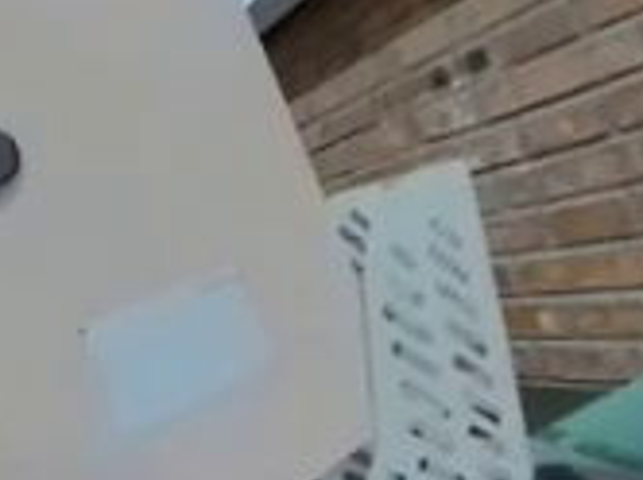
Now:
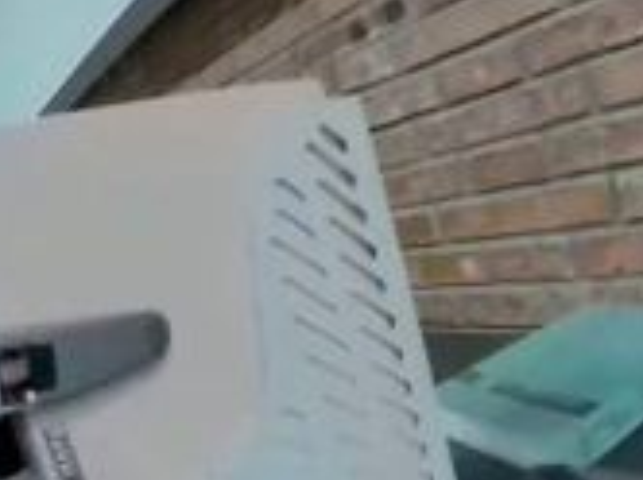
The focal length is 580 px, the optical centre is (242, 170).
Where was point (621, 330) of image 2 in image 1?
out of view
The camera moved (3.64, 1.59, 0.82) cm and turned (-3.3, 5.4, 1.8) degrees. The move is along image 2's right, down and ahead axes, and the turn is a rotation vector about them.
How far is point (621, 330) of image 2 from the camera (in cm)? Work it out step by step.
Match in image 1: out of view, so can't triangulate
Estimated depth: about 49.7 cm
